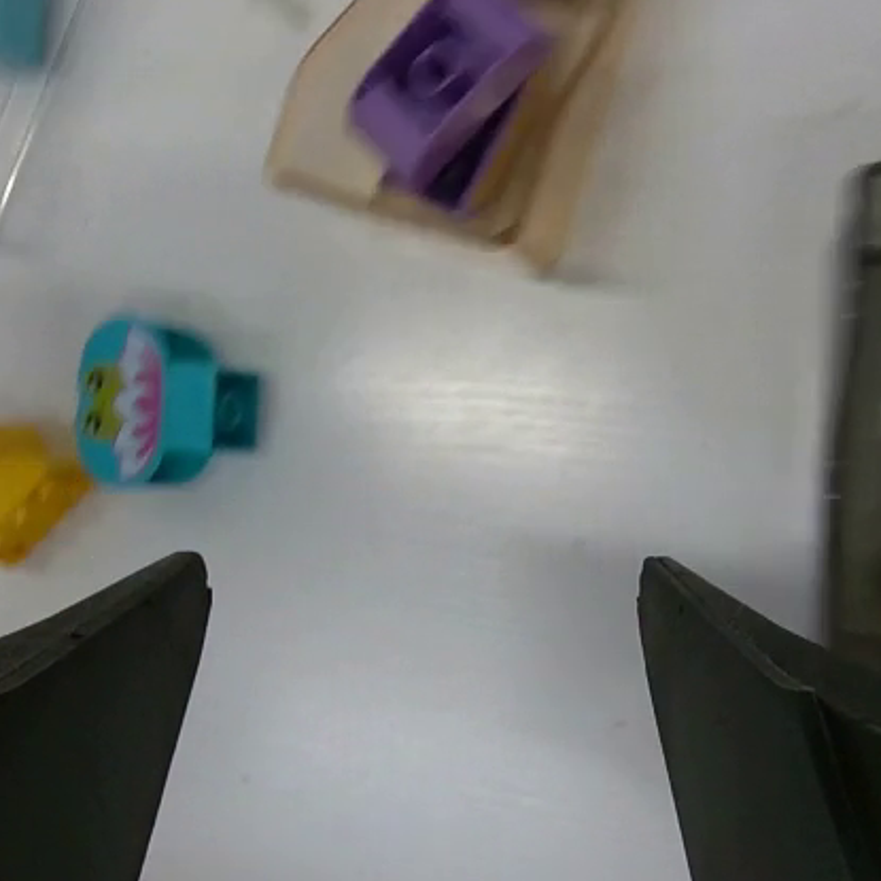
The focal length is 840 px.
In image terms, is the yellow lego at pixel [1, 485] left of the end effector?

yes

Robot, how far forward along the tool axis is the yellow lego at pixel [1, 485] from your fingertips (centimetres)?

11.7 centimetres

